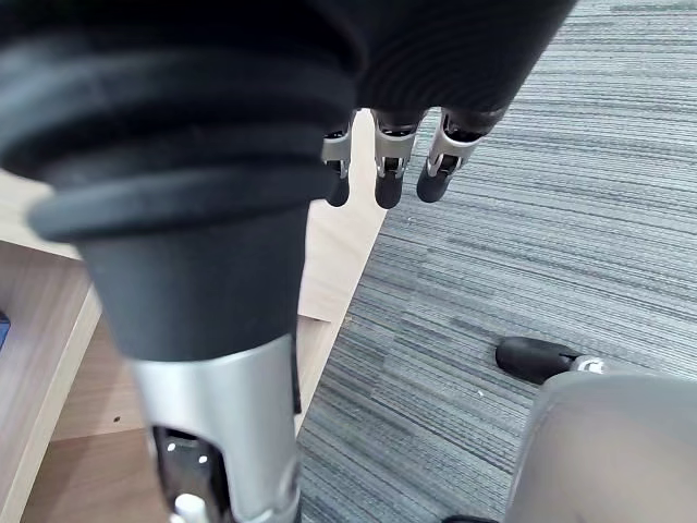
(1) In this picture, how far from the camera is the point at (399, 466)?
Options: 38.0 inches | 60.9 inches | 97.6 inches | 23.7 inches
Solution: 23.7 inches
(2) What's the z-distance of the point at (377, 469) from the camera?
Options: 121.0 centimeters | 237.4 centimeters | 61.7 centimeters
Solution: 61.7 centimeters
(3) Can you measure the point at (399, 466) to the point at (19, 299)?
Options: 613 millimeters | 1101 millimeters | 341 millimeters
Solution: 613 millimeters
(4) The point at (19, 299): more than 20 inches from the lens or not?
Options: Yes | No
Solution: No
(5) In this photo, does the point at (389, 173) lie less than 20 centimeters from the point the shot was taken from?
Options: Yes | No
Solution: Yes
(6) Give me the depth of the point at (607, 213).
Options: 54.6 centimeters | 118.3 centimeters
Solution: 54.6 centimeters
